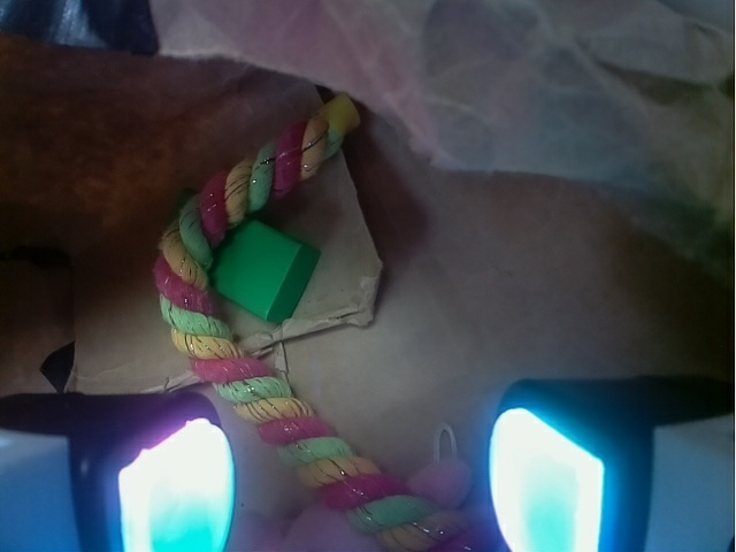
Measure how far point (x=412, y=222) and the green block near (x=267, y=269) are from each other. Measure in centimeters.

I'd say 5.1 centimetres.

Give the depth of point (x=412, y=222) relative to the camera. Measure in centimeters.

12.7 centimetres, roughly.

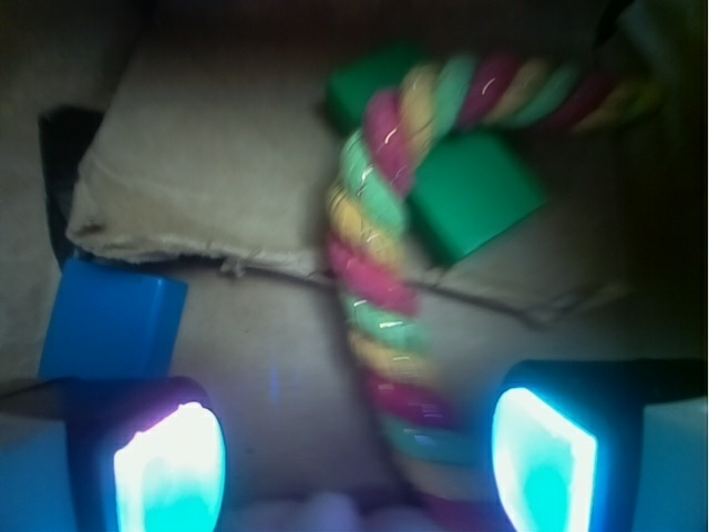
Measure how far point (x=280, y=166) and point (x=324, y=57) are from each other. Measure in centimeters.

I'd say 4.4 centimetres.

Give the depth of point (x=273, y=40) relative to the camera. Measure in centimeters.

12.4 centimetres, roughly.

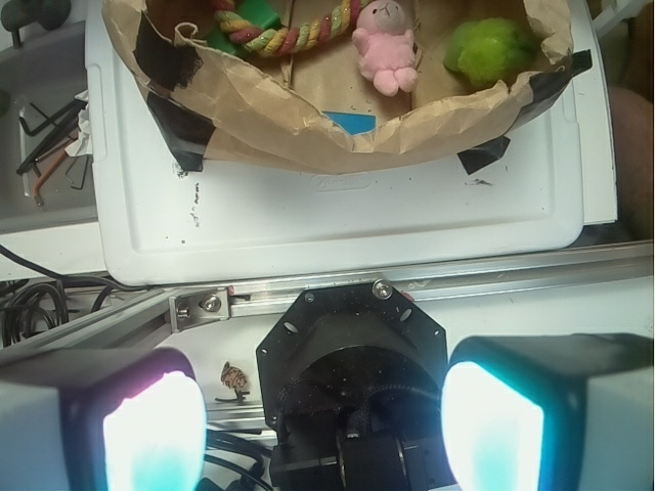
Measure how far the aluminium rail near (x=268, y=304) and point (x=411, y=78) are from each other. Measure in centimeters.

I'd say 22.3 centimetres.

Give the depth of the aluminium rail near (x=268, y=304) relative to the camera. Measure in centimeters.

30.9 centimetres, roughly.

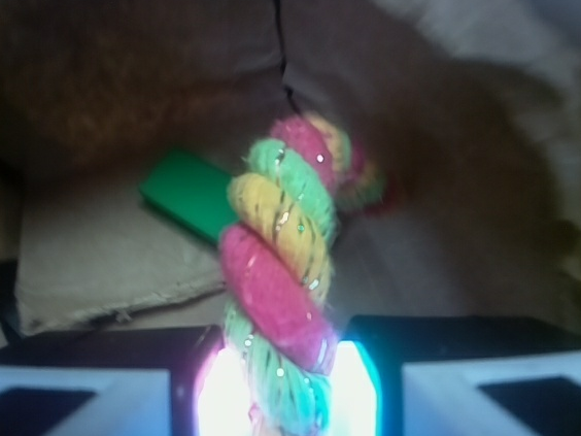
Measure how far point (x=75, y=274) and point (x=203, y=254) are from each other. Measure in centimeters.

I'd say 6.1 centimetres.

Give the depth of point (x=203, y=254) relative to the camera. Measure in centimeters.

16.1 centimetres, roughly.

